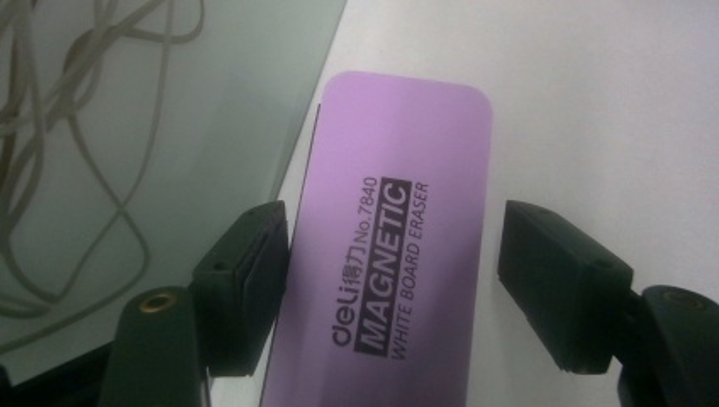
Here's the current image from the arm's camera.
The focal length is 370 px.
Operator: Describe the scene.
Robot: A purple Deli magnetic whiteboard eraser lies on a white surface between the two dark fingers of an open gripper. To the left is a grey-green surface with a tangle of pale cables on it.
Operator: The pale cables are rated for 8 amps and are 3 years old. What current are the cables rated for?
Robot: 8 amps
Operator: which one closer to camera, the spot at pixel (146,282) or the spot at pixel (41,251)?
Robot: The spot at pixel (41,251), I think.
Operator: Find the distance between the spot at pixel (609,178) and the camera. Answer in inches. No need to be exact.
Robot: 5 inches or so.
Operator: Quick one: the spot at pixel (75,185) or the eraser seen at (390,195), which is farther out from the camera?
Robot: The eraser seen at (390,195), it's more distant.
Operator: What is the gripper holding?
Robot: Nothing gripped; its open jaws surround a purple eraser
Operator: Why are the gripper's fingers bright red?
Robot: The gripper's fingers are not red; they are dark, nearly black.
